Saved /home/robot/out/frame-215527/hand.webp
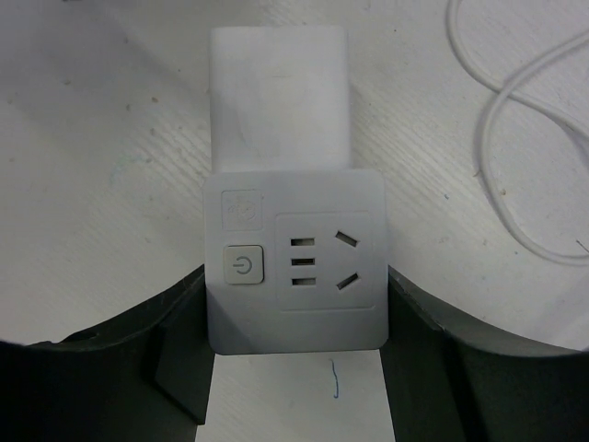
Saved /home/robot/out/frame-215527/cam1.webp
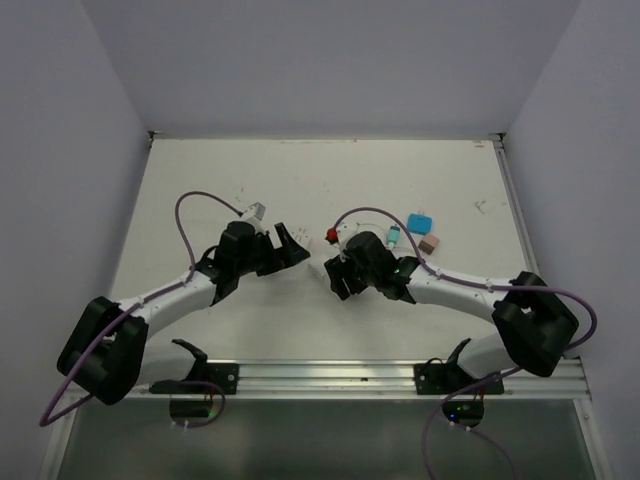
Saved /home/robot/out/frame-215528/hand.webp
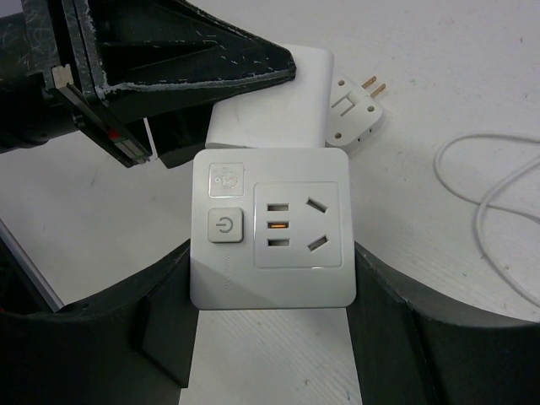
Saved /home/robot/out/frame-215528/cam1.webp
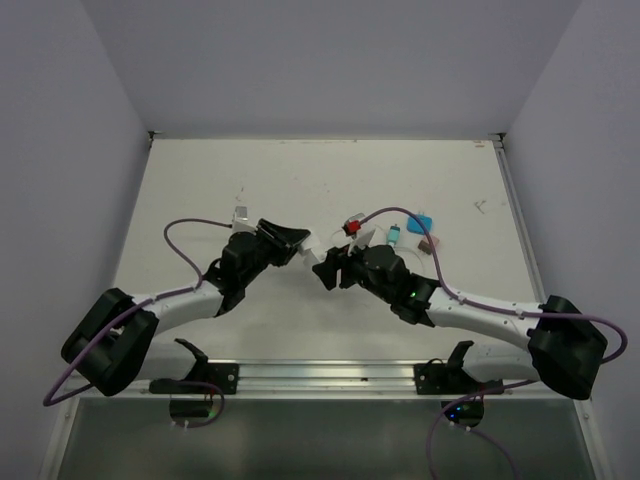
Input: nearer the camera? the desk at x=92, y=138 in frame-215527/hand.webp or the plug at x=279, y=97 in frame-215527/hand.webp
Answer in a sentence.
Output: The plug is closest.
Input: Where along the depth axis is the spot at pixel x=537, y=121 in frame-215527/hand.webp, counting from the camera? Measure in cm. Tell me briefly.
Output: 17.1 cm from the camera.
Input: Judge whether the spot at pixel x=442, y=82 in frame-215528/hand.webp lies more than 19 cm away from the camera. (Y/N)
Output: Y.
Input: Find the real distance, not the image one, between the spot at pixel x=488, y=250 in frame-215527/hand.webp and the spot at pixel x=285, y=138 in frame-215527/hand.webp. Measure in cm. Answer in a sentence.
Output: It's about 12.1 cm.
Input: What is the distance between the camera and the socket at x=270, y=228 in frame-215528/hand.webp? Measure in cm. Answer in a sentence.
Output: It's roughly 11.7 cm from the lens.
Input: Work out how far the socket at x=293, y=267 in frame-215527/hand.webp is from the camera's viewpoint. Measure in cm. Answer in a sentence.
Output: It's roughly 11.5 cm from the lens.
